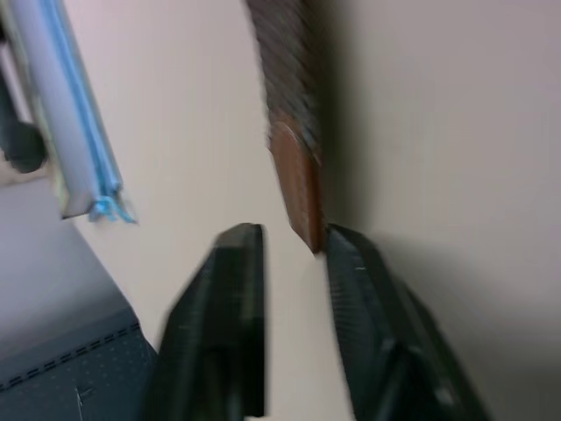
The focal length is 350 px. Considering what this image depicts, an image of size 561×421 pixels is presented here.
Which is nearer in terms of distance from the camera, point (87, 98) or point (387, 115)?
point (387, 115)

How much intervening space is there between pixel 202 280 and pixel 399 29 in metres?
0.072

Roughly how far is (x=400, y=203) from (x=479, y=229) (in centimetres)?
2.0

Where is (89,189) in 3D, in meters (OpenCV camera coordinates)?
(-0.153, -0.017, 0.276)

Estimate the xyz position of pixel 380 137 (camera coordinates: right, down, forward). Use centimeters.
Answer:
(2.7, -1.9, 9.0)

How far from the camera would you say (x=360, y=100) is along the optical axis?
0.302 feet

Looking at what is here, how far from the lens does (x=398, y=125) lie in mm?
86

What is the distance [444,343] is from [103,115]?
271mm

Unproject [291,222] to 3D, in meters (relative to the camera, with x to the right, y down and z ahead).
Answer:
(0.003, 0.003, 0.095)

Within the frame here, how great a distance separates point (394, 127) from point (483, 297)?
46 millimetres

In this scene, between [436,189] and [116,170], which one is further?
[116,170]

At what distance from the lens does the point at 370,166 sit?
9.5 cm

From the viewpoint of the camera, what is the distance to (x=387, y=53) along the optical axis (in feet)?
0.274

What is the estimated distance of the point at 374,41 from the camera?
0.085 meters

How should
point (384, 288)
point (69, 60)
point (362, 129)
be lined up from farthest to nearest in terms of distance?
point (69, 60), point (362, 129), point (384, 288)

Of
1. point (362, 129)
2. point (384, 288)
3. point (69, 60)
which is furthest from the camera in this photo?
point (69, 60)

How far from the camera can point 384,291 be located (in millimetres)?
66

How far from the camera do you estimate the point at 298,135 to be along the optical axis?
0.081 m

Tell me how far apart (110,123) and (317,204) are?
8.75 inches

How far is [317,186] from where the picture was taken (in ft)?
0.279

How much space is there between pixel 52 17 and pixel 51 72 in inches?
1.58

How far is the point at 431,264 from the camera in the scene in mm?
89

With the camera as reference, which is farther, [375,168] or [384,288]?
[375,168]
